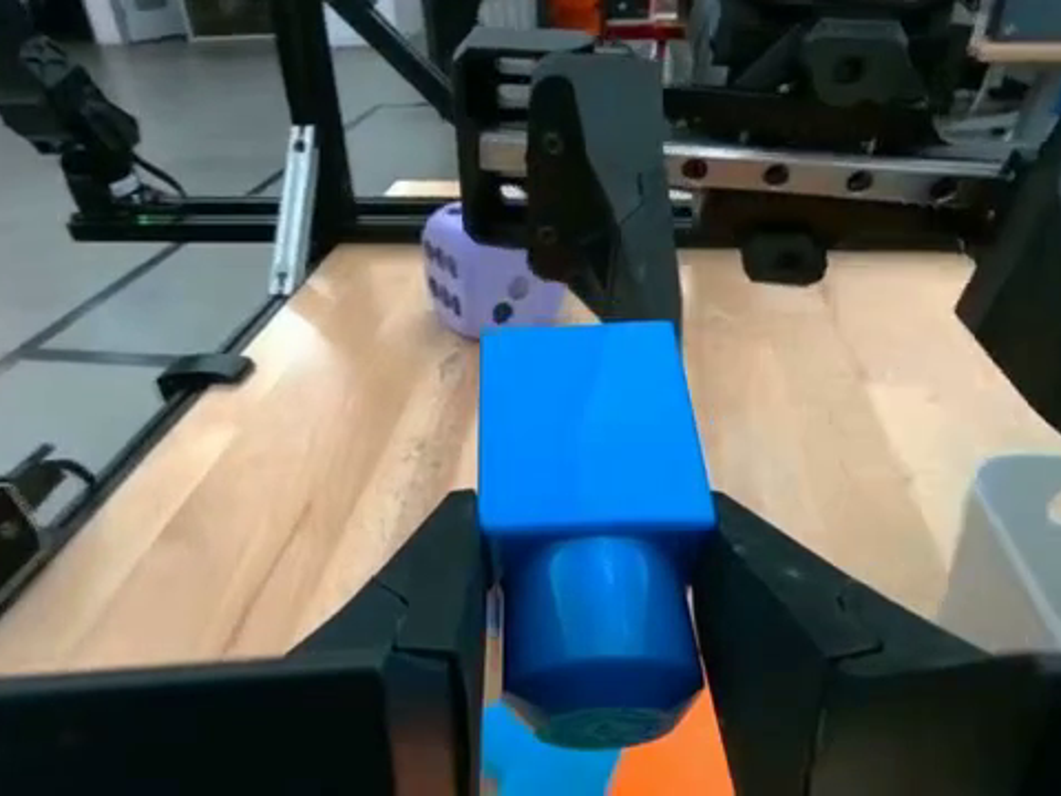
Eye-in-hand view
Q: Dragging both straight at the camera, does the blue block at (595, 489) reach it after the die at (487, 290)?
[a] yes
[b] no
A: [b]
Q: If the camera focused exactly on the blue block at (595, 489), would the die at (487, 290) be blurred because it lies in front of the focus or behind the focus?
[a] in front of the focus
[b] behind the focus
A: [b]
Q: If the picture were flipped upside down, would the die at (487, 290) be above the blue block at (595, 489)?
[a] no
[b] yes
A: [a]
